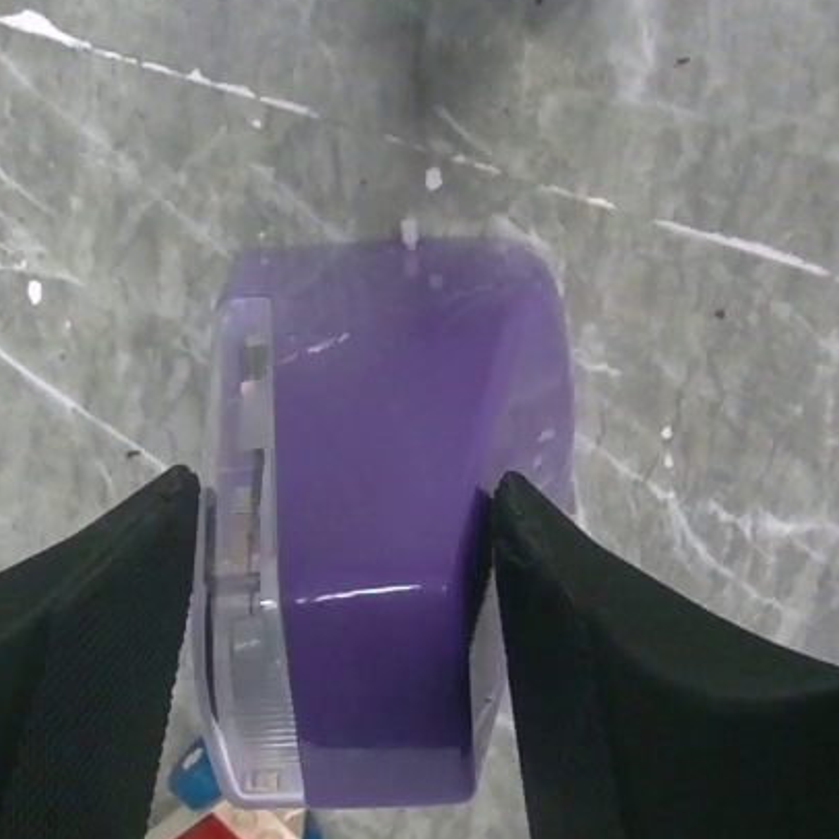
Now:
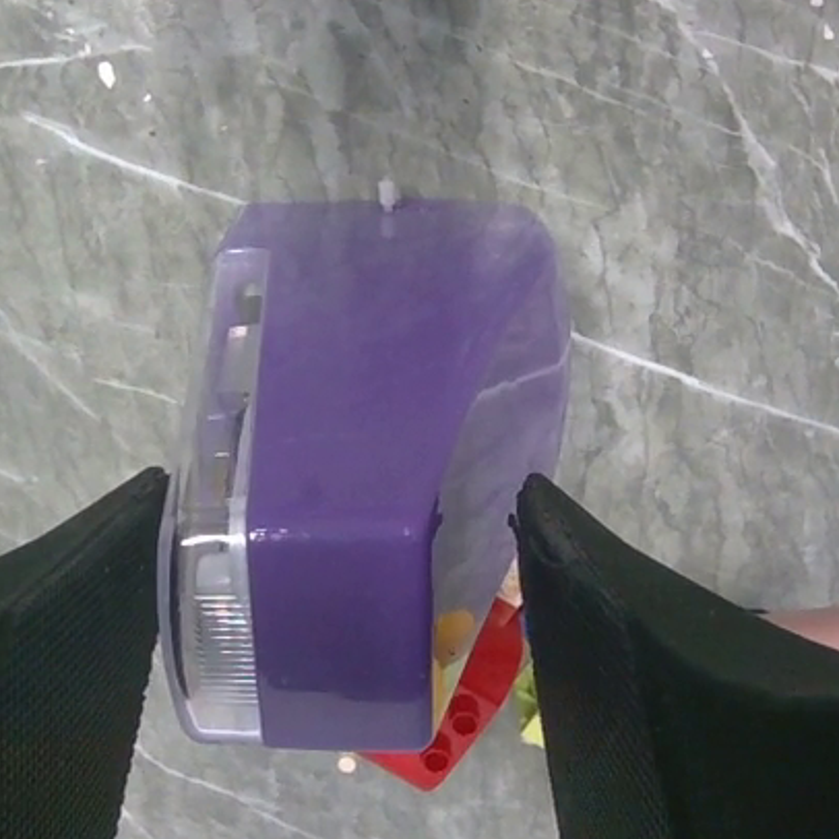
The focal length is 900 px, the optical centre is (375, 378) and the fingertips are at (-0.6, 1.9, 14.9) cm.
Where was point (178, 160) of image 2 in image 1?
[79, 386]
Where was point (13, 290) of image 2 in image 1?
out of view
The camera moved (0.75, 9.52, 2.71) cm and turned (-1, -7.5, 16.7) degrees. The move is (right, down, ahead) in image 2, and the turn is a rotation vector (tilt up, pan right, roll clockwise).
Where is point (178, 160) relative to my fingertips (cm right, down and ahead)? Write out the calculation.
In image 1: (79, 386)
Lens distortion: small
Corrected for the turn = (79, 386) rotated by (1, 7.5, -16.7) degrees = (215, 436)
Shift in y = 436 - 160 = 276 px
Pixels from centre = 436 - 378 = 58 px
Depth = (focal length * move down - pixels from centre * move ahead) / shift = (900 * 9.52 - 58 * 2.71) / 276 = (8568 - 157.18) / 276 = 8410.82 / 276 = 30.5 cm
Right of the camera = (x - centre x) * depth / focal length = (178 - 375) * 30.5 / 900 = -6.7 cm
Down from the camera = (y - centre y) * depth / focal length = (160 - 378) * 30.5 / 900 = -7.4 cm
Offset = (right, down, depth) - fingertips = (-6.7, -7.4, 30.5) - (-0.6, 1.9, 14.9) = (-6.1, -9.3, 15.6) cm
Is that point where the fingertips would close? no
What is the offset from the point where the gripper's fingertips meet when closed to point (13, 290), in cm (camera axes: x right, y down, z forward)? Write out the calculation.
In image 1: out of view, so can't triangulate
Depth by eye ≈ 31.9 cm
Right of the camera = (x - centre x) * depth / focal length = (13 - 375) * 31.9 / 900 = -12.8 cm
Down from the camera = (y - centre y) * depth / focal length = (290 - 378) * 31.9 / 900 = -3.1 cm
Offset = (right, down, depth) - fingertips = (-12.8, -3.1, 31.9) - (-0.6, 1.9, 14.9) = (-12.2, -5.0, 17.0) cm
Is that point where the fingertips would close? no
